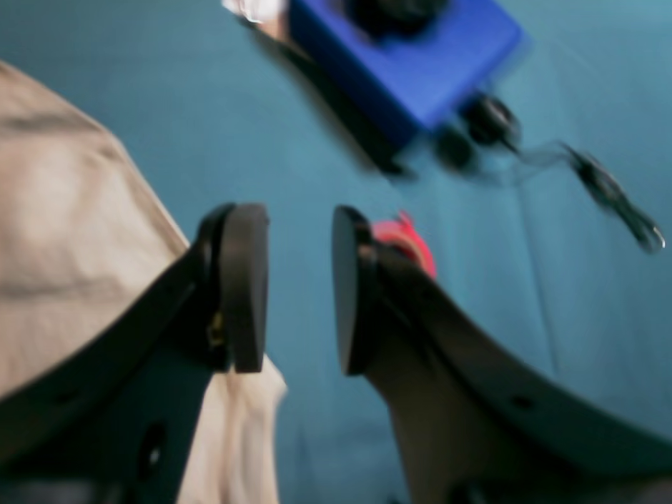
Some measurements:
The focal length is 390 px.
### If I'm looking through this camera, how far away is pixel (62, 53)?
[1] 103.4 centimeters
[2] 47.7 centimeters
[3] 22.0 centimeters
[3] 22.0 centimeters

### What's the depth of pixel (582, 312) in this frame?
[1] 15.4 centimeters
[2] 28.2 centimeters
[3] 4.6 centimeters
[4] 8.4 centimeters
[2] 28.2 centimeters

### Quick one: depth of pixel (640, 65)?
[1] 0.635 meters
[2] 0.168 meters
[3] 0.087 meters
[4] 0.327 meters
[4] 0.327 meters

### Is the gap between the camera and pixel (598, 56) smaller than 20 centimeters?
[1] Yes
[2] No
[2] No

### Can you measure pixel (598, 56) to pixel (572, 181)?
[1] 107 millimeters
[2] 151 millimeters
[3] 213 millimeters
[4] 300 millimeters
[1] 107 millimeters

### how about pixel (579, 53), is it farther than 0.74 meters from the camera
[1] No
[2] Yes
[1] No

